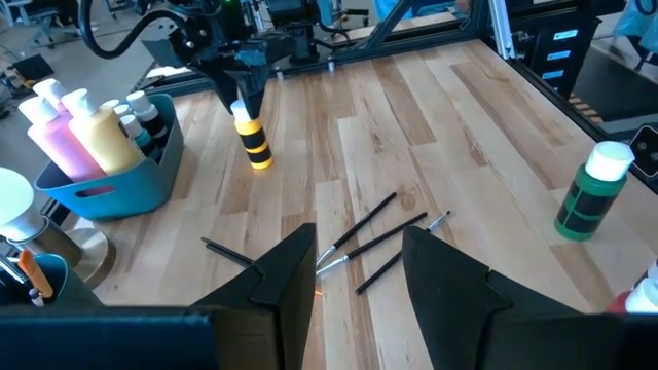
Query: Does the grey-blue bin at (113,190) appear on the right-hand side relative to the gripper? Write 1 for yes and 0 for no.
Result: 0
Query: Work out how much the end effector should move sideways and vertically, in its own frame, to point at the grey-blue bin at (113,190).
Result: left 280 millimeters, down 88 millimeters
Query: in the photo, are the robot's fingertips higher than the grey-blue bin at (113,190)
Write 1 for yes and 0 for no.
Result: 0
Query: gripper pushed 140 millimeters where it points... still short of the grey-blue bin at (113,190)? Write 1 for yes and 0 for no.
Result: 1
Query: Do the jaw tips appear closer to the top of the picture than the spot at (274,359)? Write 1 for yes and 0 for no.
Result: 1
